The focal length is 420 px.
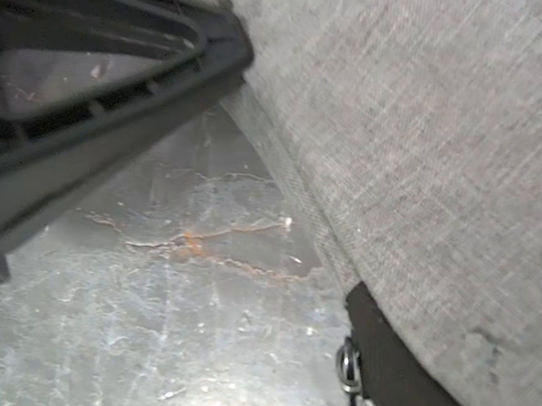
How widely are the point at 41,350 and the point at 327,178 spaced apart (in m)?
0.134

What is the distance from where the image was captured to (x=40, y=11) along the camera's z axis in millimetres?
122

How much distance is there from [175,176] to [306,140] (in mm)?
76

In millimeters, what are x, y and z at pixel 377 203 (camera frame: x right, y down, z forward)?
(24, 0, 91)

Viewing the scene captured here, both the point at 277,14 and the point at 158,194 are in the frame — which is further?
the point at 158,194

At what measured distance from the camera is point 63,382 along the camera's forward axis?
0.168 metres

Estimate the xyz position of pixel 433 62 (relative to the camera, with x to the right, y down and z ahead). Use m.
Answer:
(0.033, -0.027, 0.081)

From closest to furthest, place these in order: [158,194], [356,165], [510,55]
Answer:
[510,55] < [356,165] < [158,194]

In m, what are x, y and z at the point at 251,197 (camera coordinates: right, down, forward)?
(-0.005, -0.002, 0.155)

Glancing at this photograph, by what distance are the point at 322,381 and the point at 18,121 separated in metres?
0.098

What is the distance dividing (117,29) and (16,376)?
5.04 inches

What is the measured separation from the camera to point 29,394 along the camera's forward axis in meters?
0.173

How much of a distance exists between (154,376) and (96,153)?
81 mm

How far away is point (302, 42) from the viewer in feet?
0.335

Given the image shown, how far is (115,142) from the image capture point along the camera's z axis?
0.357 ft

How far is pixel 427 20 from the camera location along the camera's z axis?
0.082 metres

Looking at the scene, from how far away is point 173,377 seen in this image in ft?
0.490

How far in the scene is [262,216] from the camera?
15.1cm

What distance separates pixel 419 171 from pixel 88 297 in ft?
0.456

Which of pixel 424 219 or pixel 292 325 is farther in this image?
pixel 292 325

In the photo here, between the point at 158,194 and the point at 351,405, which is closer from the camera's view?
the point at 351,405

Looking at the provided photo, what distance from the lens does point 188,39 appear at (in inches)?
4.96

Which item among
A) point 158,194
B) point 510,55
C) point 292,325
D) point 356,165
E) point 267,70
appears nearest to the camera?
point 510,55
